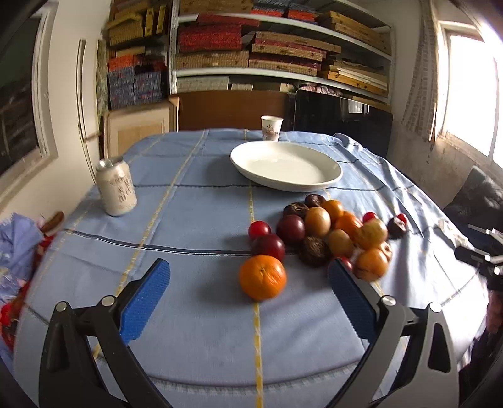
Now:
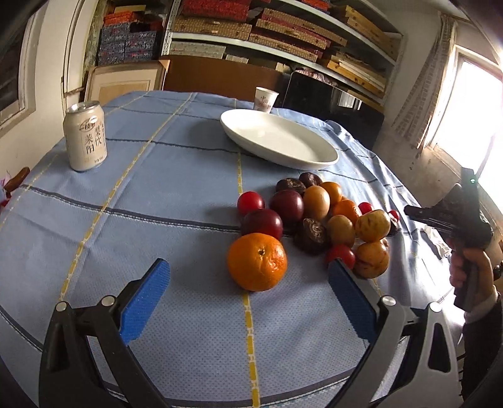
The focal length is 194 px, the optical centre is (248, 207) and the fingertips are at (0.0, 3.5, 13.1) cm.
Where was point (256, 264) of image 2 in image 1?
[258, 279]
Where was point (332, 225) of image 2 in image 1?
[330, 240]
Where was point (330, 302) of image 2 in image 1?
[330, 305]
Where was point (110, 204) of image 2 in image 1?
[146, 242]
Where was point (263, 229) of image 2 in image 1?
[266, 251]
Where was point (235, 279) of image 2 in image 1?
[246, 292]
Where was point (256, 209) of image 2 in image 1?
[263, 235]
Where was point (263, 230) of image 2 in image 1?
[266, 252]
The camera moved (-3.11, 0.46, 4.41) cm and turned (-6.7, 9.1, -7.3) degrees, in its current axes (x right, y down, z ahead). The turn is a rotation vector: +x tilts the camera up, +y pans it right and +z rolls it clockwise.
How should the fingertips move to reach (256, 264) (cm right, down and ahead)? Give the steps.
Match in image 1: (258, 279)
Lens distortion: small
With the camera's turn undone = (258, 279) rotated by (6.7, -9.1, 7.3) degrees = (220, 253)
Parallax in x = 220 - 256 = -36 px
Pixels from centre = 220 - 248 = -28 px
Depth = (focal length * move right - pixels from centre * move ahead) / parallax = (194 * (-3.11) - (-28) * 4.41) / (-36) = (-603.34 - (-123.48)) / (-36) = -479.86 / (-36) = 13.3 cm
Right of the camera = (x - centre x) * depth / focal length = (256 - 248) * 13.3 / 194 = 0.5 cm
Down from the camera = (y - centre y) * depth / focal length = (264 - 207) * 13.3 / 194 = 3.9 cm
From the fingertips = (right, down, depth) - fingertips = (0.5, 3.9, 13.3) - (0.0, 3.5, 13.1) = (0.5, 0.4, 0.2) cm
If I closed now, would that point be between the fingertips? yes
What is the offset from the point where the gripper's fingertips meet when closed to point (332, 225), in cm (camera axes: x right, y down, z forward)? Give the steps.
Match in image 1: (330, 240)
Lens distortion: small
With the camera's turn undone = (330, 240) rotated by (6.7, -9.1, 7.3) degrees = (292, 224)
Parallax in x = 292 - 332 = -40 px
Pixels from centre = 292 - 248 = 44 px
Depth = (focal length * move right - pixels from centre * move ahead) / parallax = (194 * (-3.11) - 44 * 4.41) / (-40) = (-603.34 - 194.04) / (-40) = -797.38 / (-40) = 19.9 cm
Right of the camera: about 9.2 cm
Down from the camera: about 2.0 cm
From the fingertips = (right, down, depth) - fingertips = (9.2, 2.0, 19.9) - (0.0, 3.5, 13.1) = (9.2, -1.5, 6.8) cm
If I closed now, would that point be between the fingertips? no
